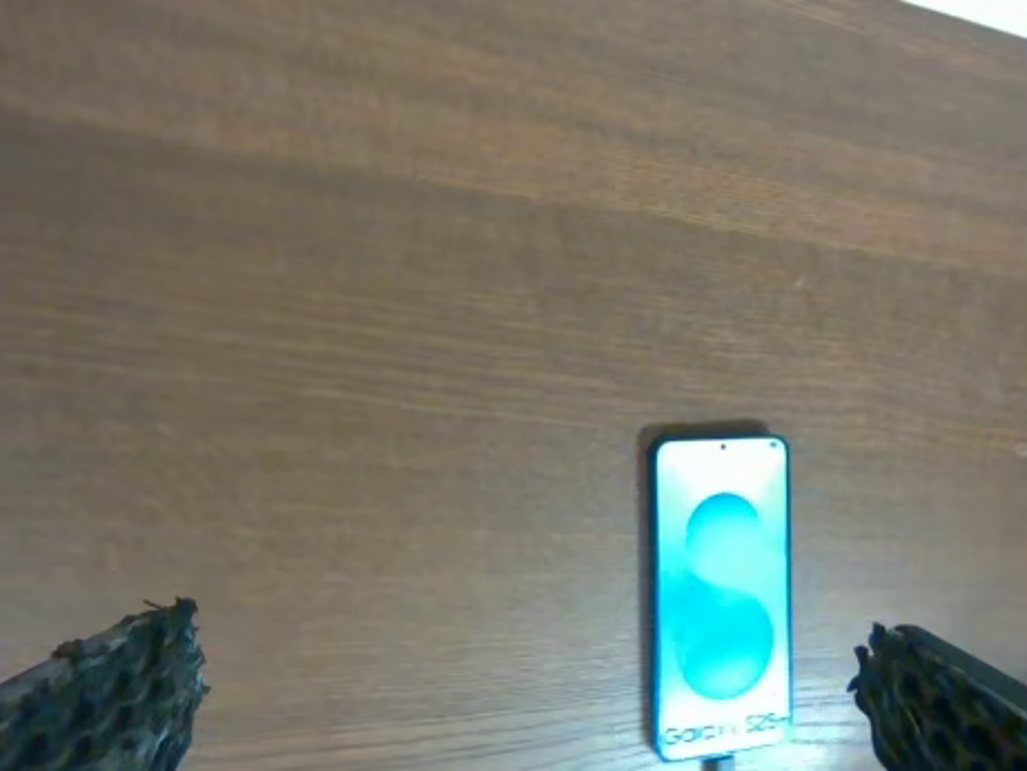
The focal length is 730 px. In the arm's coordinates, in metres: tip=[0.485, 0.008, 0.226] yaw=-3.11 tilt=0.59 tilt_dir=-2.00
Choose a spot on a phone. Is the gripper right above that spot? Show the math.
Phone: at (725, 475)
Spot straight below the gripper: (390, 508)
Error right in the image ≈ 0.161 m
Error up in the image ≈ 0.015 m
Image right, in the arm's axes = (cos(yaw), sin(yaw)) = (cos(-3.11), sin(-3.11)) = (-1.000, -0.032)
Image up, in the arm's axes = (-sin(yaw), cos(yaw)) = (0.032, -1.000)
Move = error right × image right + error up × image up = 0.161 × (-1.000, -0.032) + 0.015 × (0.032, -1.000) = (-0.161, -0.020) m
Goal = tip + move = (0.485, 0.008) + (-0.161, -0.020) = (0.324, -0.012) m
Length of the move = √((-0.161)² + (-0.020)²) = 0.162 m
Lined up (within 0.02 m)? 0.162 ≥ 0.02, so no
